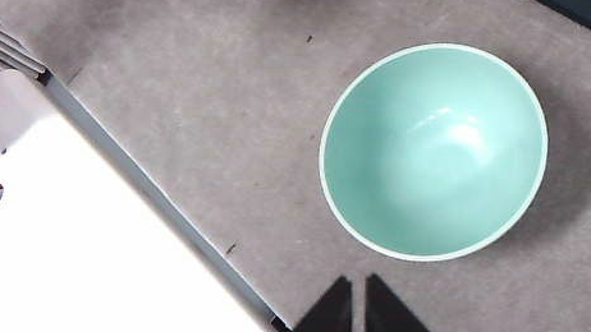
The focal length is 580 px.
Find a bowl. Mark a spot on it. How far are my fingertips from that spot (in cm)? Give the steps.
Where the fingertips would meet: at (360, 294), depth ≈ 12.3 cm
Bowl: at (434, 152), depth ≈ 35.3 cm
Forward = object depth - fingertip depth = 35.3 - 12.3 = 23.0 cm
Right of the fingertips ≈ 4.7 cm
Down from the fingertips ≈ -3.2 cm
Straight-line distance = sqrt(forward^2 + right^2 + down^2) = sqrt(23.0^2 + 4.7^2 + (-3.2)^2) = 23.7 cm
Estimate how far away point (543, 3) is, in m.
0.362
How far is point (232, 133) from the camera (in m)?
0.410
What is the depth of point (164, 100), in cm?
44.0
